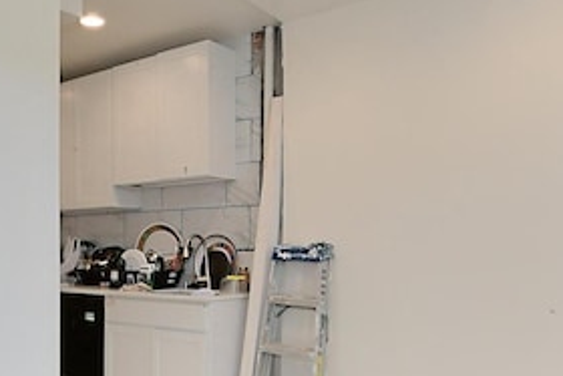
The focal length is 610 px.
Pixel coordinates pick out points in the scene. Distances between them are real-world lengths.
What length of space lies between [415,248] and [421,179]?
0.34 meters

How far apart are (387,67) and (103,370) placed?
8.06 ft

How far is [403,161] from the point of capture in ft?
11.0

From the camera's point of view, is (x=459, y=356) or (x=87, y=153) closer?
(x=459, y=356)

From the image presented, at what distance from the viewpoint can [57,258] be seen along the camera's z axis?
2.15m

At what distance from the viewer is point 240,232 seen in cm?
402

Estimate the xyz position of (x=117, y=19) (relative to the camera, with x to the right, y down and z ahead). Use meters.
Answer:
(-0.95, -0.96, 3.54)

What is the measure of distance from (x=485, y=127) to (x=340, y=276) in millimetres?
1025

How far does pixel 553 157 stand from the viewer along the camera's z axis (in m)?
3.01

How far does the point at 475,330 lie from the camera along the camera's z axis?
3.09 metres

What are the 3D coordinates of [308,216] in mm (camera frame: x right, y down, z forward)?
(135, 172, 3604)

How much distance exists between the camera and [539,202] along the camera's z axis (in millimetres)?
3016

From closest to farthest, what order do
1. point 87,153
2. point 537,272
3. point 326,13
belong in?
point 537,272
point 326,13
point 87,153

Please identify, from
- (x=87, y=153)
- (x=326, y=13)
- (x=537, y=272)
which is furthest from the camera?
(x=87, y=153)

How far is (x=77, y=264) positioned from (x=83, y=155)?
0.83 m

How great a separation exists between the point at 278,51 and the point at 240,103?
40cm

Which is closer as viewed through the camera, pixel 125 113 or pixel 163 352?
pixel 163 352

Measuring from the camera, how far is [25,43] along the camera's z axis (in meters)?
2.11

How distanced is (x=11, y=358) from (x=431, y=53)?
247 cm

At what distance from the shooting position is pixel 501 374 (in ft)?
9.85

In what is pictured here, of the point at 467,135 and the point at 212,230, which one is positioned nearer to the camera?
the point at 467,135

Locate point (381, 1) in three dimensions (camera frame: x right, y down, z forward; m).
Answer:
(0.48, -0.95, 3.48)

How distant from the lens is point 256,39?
3.98 meters
